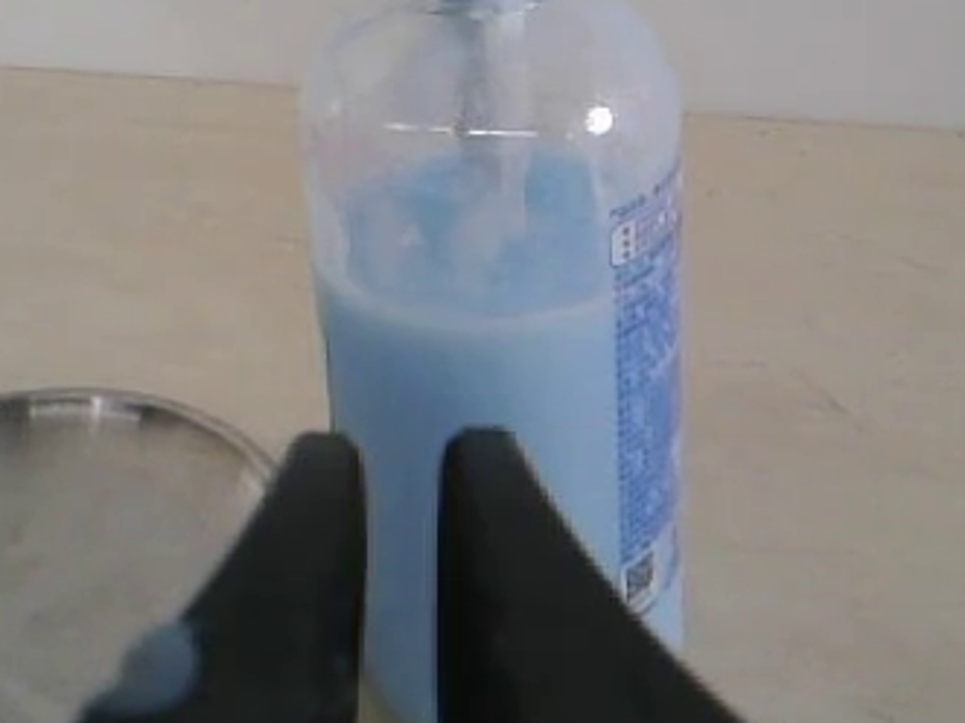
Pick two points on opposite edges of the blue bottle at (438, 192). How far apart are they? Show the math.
True span ≈ 8.1 cm
Edges: (309, 208), (677, 163)
Span in pixels = sqrt((677 - 309)^2 + (208 - 163)^2) = 371 px
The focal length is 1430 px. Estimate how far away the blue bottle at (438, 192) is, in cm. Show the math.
Depth = focal length * true span / span in pixels = 1430 * 8.1 / 371 = 31.2 cm
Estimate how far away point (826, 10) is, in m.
0.639
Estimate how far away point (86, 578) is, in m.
0.430
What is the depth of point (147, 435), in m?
0.480
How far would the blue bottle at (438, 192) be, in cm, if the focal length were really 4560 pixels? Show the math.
Depth = focal length * true span / span in pixels = 4560 * 8.1 / 371 = 99.6 cm
